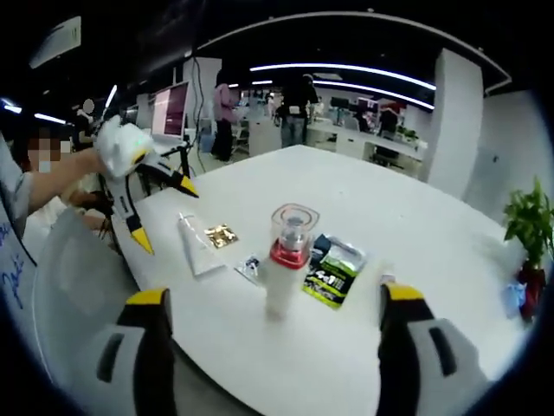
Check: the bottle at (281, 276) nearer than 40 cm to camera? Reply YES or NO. YES
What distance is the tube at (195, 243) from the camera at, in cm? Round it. 32 cm
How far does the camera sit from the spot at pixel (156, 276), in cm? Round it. 26 cm
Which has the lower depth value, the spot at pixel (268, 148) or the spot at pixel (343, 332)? The spot at pixel (343, 332)
